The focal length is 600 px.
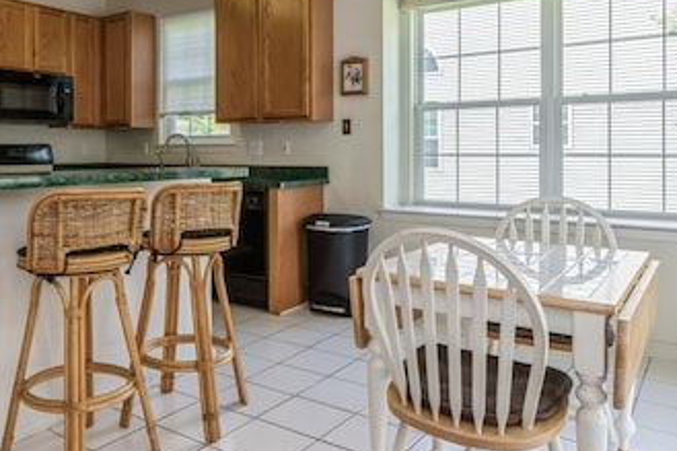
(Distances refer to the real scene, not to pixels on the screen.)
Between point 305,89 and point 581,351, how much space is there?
114 inches

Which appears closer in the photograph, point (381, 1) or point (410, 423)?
point (410, 423)

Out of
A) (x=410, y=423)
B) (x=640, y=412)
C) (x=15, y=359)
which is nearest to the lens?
(x=410, y=423)

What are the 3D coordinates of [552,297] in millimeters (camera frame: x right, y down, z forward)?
(537, 174, 1732)

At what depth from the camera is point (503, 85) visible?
13.2 ft

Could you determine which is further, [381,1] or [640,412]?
[381,1]

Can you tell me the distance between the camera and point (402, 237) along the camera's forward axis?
160 cm

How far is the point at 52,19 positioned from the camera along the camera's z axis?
4.60 metres

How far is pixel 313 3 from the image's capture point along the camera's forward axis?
4066 millimetres

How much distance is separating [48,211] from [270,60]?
276 centimetres

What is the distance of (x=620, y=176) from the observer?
12.4 feet

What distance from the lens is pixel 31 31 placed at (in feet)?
14.5

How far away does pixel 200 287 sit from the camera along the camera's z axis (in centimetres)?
246

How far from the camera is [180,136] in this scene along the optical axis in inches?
203

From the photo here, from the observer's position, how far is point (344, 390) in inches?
116

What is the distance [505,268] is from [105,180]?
143cm

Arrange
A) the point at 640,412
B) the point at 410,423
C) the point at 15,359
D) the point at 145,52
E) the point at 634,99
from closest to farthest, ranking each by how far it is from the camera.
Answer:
the point at 410,423 < the point at 15,359 < the point at 640,412 < the point at 634,99 < the point at 145,52

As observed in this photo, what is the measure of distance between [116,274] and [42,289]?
0.38 metres

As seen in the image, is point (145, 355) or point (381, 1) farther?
point (381, 1)

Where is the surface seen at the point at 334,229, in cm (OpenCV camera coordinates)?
(-6, 1, 408)

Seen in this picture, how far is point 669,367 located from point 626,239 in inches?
25.8

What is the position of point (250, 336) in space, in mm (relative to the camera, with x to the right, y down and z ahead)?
(-559, 657, 3684)

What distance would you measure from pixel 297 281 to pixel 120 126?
7.52 feet
